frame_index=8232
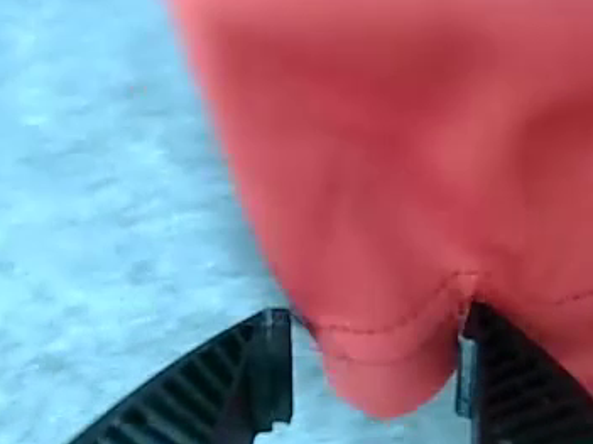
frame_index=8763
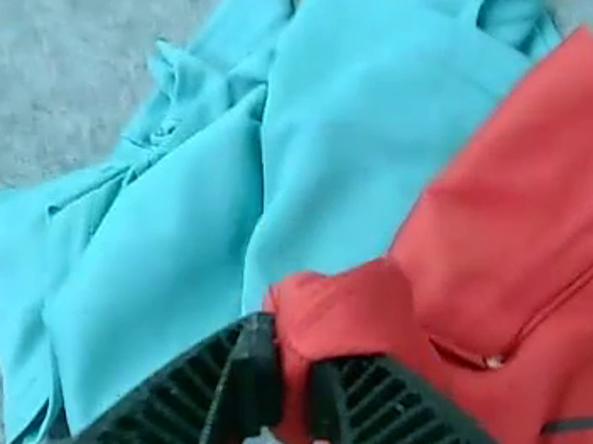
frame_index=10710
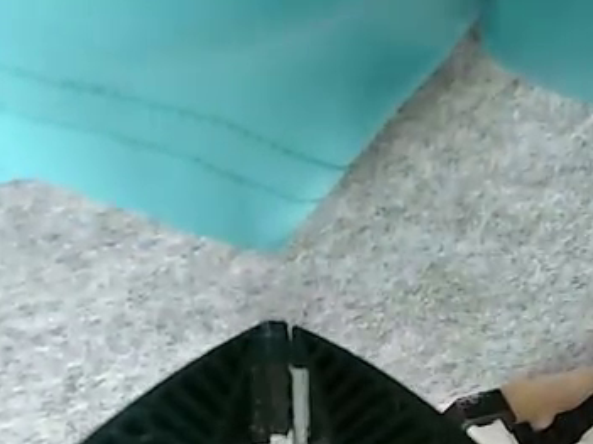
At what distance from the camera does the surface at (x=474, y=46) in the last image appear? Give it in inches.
4.8
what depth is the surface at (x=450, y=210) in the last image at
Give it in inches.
5.9
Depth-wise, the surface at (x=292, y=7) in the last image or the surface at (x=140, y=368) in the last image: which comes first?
surface at (x=292, y=7) in the last image
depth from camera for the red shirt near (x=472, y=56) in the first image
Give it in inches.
3.9
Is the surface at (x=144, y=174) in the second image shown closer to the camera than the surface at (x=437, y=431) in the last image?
no
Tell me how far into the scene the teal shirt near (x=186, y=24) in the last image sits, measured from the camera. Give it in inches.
4.1
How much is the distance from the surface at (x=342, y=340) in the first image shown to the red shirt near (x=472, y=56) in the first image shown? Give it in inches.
2.0
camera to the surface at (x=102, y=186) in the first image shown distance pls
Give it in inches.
4.6
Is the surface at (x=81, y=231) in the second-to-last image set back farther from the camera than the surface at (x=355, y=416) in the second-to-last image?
yes
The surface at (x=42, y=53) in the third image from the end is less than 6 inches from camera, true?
yes
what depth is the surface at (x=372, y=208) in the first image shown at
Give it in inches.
4.5
